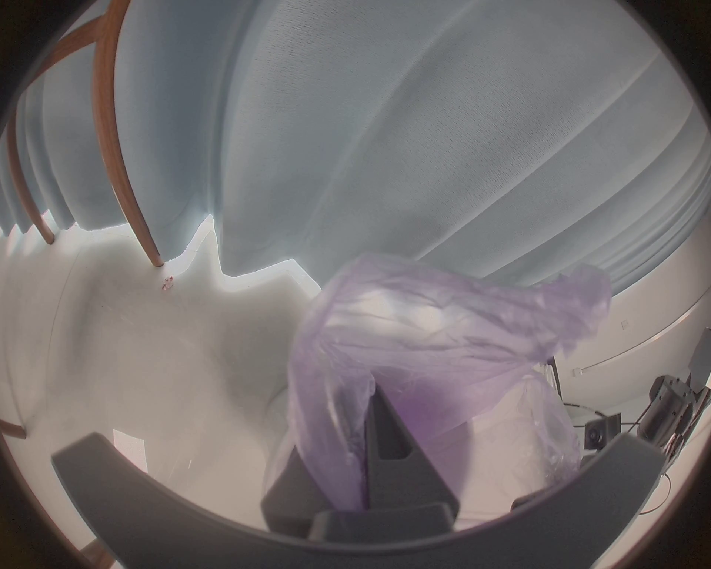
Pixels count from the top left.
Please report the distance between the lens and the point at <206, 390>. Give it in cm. Along the camera's viewing axis, the point at <206, 390> is 23.4 centimetres out.
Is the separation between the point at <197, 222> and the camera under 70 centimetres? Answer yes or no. Yes.
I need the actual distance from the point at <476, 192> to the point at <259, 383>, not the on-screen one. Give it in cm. A straight line from the point at <476, 192> to the point at <259, 383> would be 40.0 centimetres long.
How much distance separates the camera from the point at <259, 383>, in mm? The camera sees the point at <259, 383> at a depth of 285 millimetres.
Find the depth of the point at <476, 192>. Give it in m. From the lens, the point at <476, 192> is about 0.151 metres away.
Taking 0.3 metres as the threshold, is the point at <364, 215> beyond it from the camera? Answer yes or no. No.
